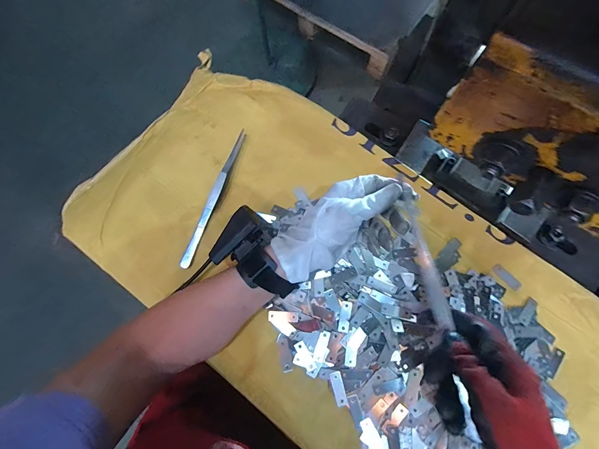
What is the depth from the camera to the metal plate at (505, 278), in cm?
37.4
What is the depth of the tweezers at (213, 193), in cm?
37.9
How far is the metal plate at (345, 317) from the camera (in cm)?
34.5
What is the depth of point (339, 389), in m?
0.33
